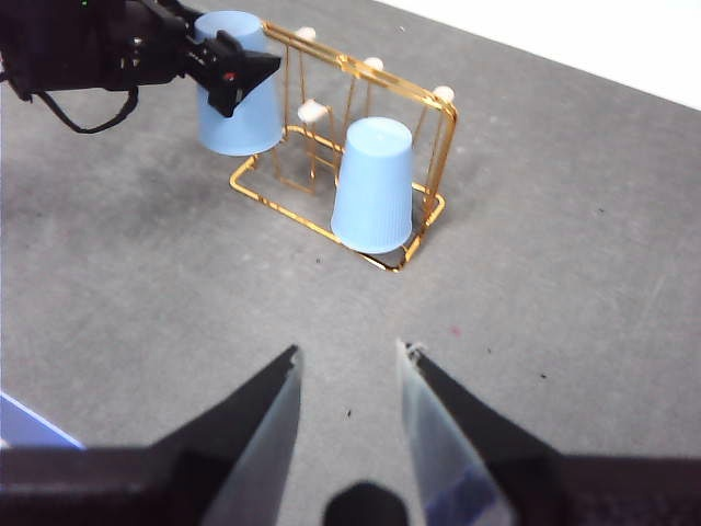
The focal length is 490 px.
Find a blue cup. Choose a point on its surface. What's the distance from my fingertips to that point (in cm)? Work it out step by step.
Where the fingertips would meet: at (358, 356), depth ≈ 13.4 cm
Blue cup: at (370, 221), depth ≈ 45.3 cm
Forward = object depth − fingertip depth = 45.3 − 13.4 = 31.9 cm
Right of the fingertips ≈ 1.1 cm
Down from the fingertips ≈ -6.2 cm
Distance = √(forward² + right² + down²) = √(31.9² + 1.1² + (-6.2)²) = 32.5 cm
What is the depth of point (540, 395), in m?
0.452
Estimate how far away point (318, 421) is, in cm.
42.4
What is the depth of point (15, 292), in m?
0.467
